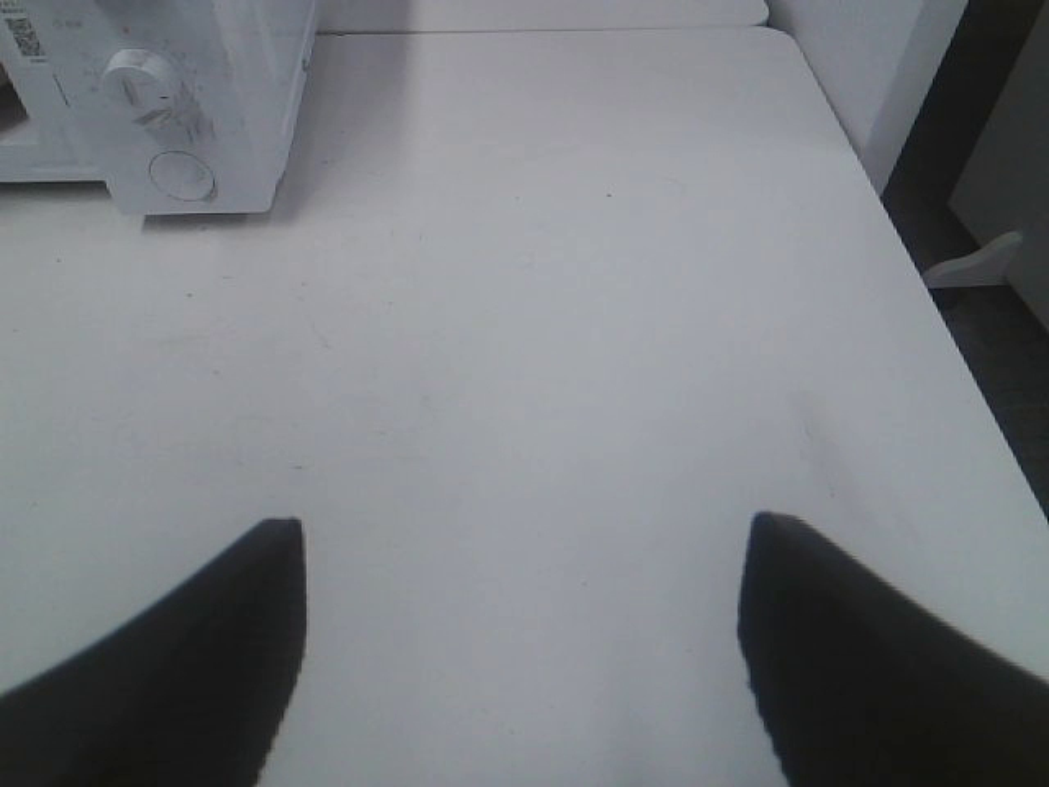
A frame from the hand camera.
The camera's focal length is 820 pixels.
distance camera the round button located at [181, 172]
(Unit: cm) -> 48.7 centimeters.
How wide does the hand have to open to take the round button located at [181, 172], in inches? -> 1.4 inches.
